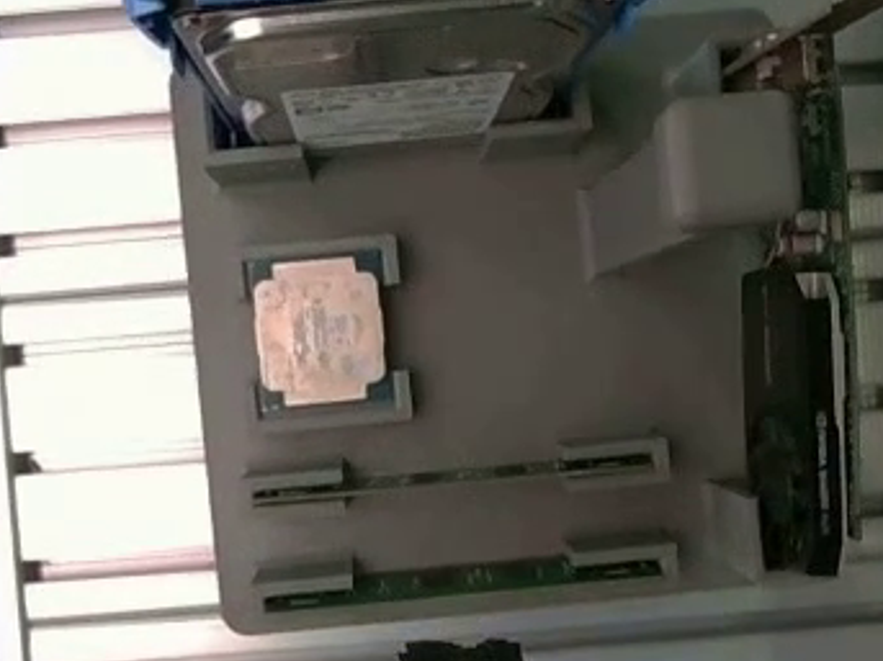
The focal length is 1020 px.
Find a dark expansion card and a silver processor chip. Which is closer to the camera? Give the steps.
Dark expansion card: at (801, 381), depth ≈ 29.4 cm
Silver processor chip: at (328, 327), depth ≈ 34.9 cm
Comparison: 29.4 < 34.9
Answer: dark expansion card
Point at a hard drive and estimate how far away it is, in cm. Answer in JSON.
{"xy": [408, 34], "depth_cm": 23.0}
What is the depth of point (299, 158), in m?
0.326
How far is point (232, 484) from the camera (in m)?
0.363
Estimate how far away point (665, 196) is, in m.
0.233
